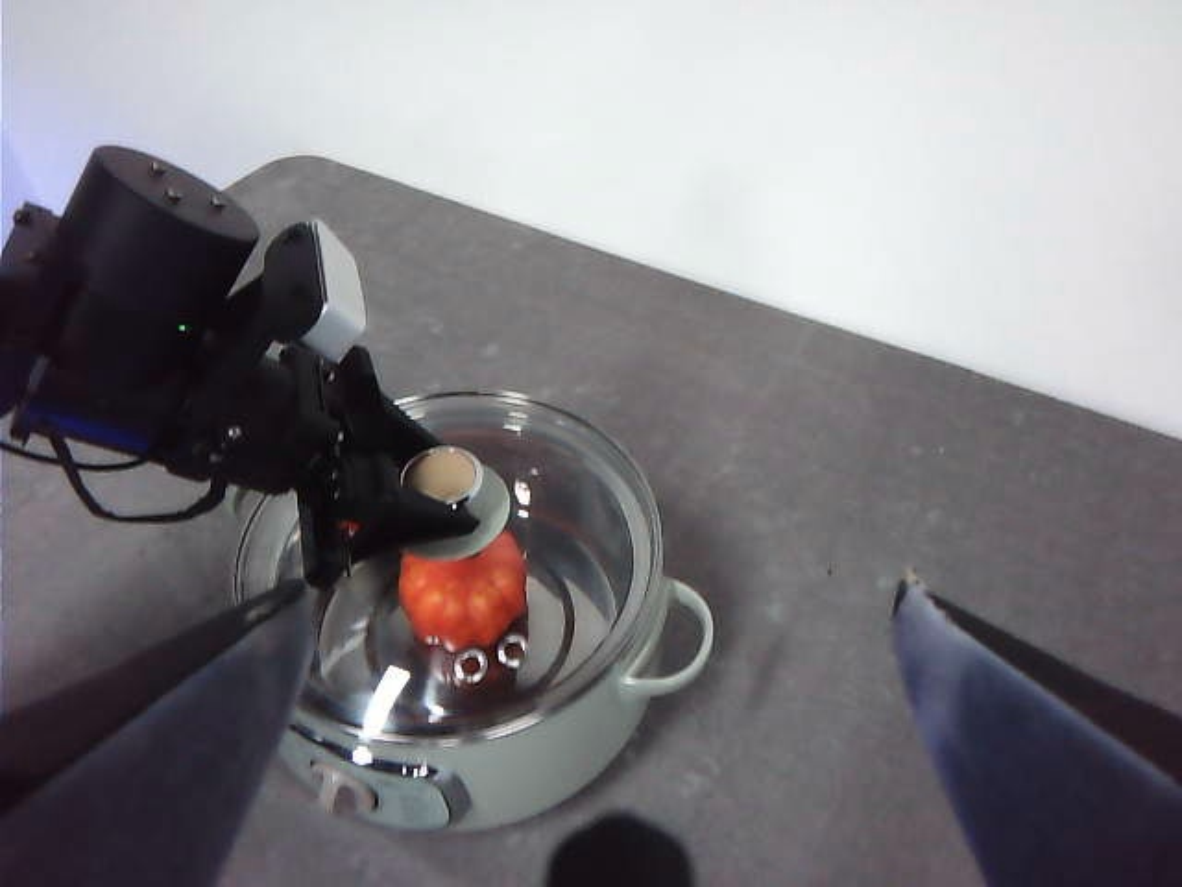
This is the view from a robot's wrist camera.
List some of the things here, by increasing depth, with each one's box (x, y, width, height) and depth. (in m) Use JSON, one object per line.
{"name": "light green electric pot", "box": [233, 394, 480, 436], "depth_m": 0.406}
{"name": "red tomato", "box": [399, 530, 127, 122], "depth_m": 0.490}
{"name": "silver metal ring", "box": [452, 649, 36, 37], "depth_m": 0.518}
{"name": "silver metal ring", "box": [497, 632, 31, 39], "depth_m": 0.524}

